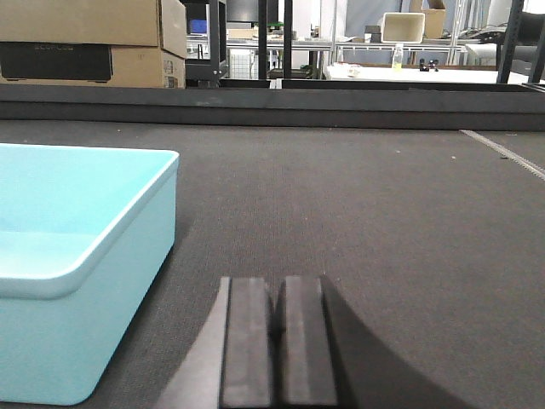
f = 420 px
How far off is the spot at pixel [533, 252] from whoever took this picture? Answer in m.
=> Somewhere near 0.45 m.
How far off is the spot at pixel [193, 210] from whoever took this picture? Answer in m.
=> Somewhere near 0.53 m.
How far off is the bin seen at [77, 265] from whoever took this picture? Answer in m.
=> Somewhere near 0.23 m.
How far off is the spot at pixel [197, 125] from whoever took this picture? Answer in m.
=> Somewhere near 0.94 m.
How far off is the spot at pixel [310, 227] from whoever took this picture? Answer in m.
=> Somewhere near 0.49 m.
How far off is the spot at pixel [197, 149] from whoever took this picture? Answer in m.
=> Somewhere near 0.78 m.
